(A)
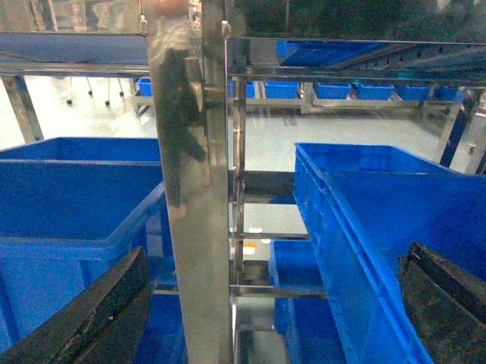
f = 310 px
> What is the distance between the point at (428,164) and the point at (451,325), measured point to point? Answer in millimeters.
833 mm
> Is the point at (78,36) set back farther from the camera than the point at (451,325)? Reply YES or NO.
YES
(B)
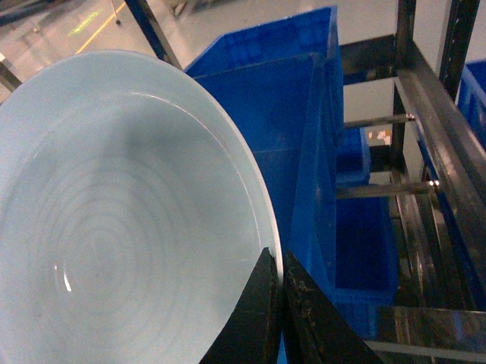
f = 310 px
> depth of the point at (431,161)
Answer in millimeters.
523 mm
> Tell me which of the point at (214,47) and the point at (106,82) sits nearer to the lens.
the point at (106,82)
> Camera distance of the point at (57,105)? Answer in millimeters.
138 mm
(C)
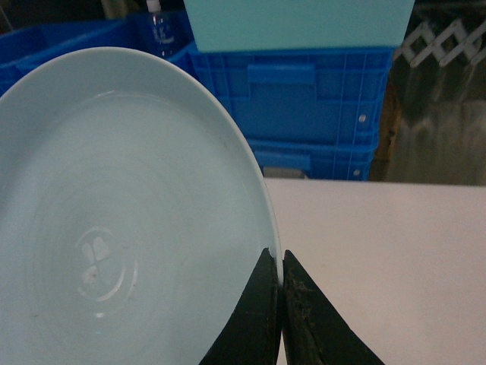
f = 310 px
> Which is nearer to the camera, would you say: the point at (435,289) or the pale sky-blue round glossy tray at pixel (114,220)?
the pale sky-blue round glossy tray at pixel (114,220)
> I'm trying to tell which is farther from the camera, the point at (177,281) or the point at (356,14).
the point at (356,14)
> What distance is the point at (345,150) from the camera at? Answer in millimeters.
518 mm
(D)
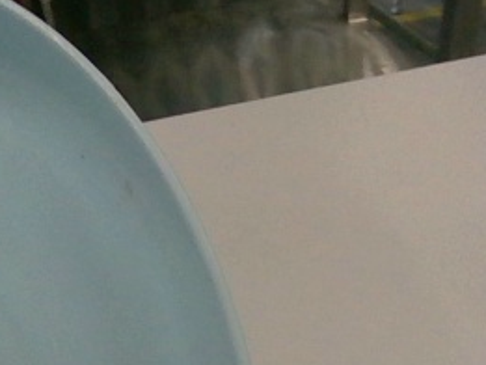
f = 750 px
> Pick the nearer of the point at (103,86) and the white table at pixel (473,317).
the point at (103,86)
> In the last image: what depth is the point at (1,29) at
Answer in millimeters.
116 mm
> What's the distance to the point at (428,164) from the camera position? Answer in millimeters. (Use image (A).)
792 mm
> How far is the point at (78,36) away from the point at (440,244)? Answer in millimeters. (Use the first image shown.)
700 mm
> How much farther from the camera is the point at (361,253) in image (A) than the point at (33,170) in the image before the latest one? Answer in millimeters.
217 mm
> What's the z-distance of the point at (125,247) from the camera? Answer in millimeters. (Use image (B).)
133 mm
